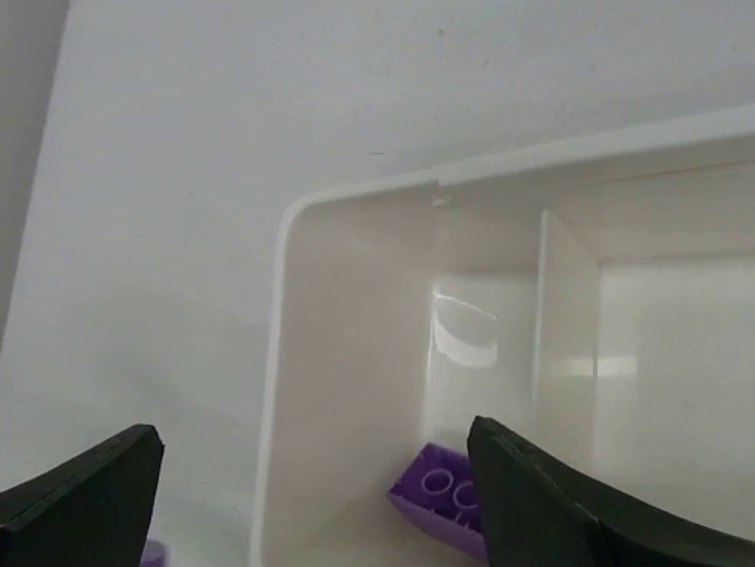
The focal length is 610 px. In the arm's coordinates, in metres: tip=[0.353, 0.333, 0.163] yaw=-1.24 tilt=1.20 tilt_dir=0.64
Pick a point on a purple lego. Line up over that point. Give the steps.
Purple lego: pixel (433, 493)
Going straight down, the gripper lands at: (527, 454)
Offset right in the picture ≈ -0.032 m
Offset up in the picture ≈ -0.014 m
Picture right, in the arm's axes = (cos(yaw), sin(yaw)) = (cos(-1.24), sin(-1.24)) = (0.325, -0.946)
Picture up, in the arm's axes = (-sin(yaw), cos(yaw)) = (0.946, 0.325)
Move = offset right * picture right + offset up * picture up = -0.032 * (0.325, -0.946) + (-0.014) * (0.946, 0.325) = (-0.024, 0.026) m
Target = tip + move = (0.353, 0.333) + (-0.024, 0.026) = (0.329, 0.359) m
Distance to move = sqrt((-0.024)^2 + 0.026^2) = 0.035 m
Lined up before the move (within 0.02 m)? 0.035 >= 0.02, so no
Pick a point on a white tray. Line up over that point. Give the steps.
White tray: pixel (612, 292)
Going straight down, the gripper lands at: (527, 454)
Offset right in the picture ≈ 0.042 m
Offset up in the picture ≈ 0.060 m
Picture right, in the arm's axes = (cos(yaw), sin(yaw)) = (cos(-1.24), sin(-1.24)) = (0.325, -0.946)
Picture up, in the arm's axes = (-sin(yaw), cos(yaw)) = (0.946, 0.325)
Move = offset right * picture right + offset up * picture up = 0.042 * (0.325, -0.946) + 0.060 * (0.946, 0.325) = (0.070, -0.020) m
Target = tip + move = (0.353, 0.333) + (0.070, -0.020) = (0.423, 0.313) m
Distance to move = sqrt(0.070^2 + (-0.020)^2) = 0.073 m
Lined up before the move (within 0.02 m)? 0.073 >= 0.02, so no
